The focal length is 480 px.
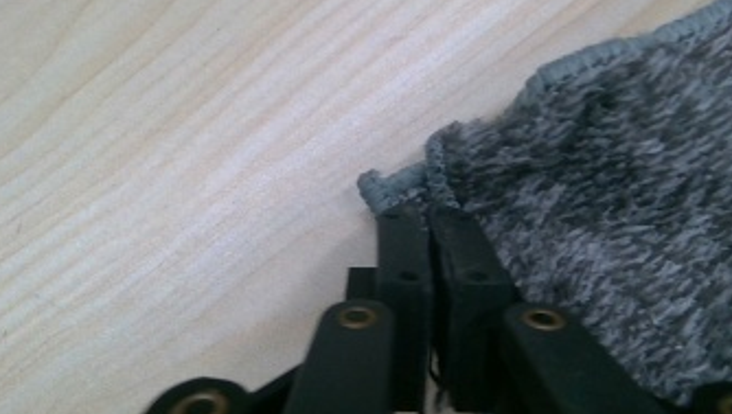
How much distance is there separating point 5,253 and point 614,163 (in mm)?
151

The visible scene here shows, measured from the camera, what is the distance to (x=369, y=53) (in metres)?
0.134

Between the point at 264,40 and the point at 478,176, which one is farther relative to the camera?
the point at 264,40

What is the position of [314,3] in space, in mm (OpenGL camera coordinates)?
(-15, 60, -142)

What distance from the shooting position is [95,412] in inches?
4.39

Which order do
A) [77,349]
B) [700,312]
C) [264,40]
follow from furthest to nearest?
[264,40], [77,349], [700,312]

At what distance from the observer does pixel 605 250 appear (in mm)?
92

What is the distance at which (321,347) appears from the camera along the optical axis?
0.216ft

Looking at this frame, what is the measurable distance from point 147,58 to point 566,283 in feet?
0.423

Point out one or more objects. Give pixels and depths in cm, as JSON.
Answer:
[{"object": "table", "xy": [141, 156], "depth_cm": 13.2}, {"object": "grey fleecy cloth", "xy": [673, 209], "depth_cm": 9.4}]

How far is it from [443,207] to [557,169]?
2.5cm

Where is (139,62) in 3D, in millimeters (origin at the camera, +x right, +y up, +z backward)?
(-66, 42, -142)

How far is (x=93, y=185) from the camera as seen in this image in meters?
0.131

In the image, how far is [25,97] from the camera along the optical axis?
143 mm

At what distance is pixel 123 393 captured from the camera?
4.42 inches

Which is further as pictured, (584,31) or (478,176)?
(584,31)

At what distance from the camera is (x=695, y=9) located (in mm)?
115

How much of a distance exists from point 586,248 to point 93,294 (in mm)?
117
